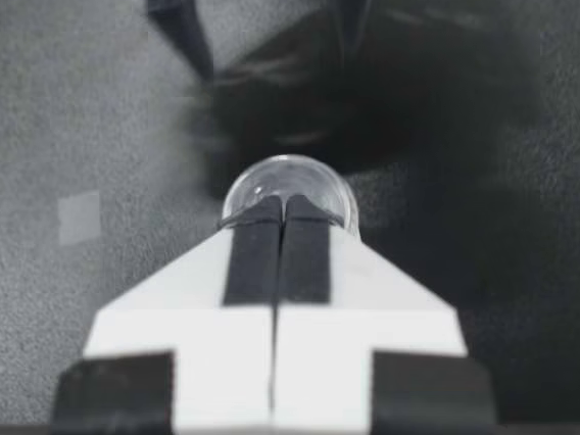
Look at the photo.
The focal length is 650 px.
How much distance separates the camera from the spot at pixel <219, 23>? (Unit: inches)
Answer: 11.3 in or so.
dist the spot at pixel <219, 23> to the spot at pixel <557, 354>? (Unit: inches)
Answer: Looks like 7.5 in.
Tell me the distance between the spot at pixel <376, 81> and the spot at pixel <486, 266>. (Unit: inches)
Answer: Around 3.4 in, point to point.
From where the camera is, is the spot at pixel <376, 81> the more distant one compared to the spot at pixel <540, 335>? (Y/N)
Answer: Y
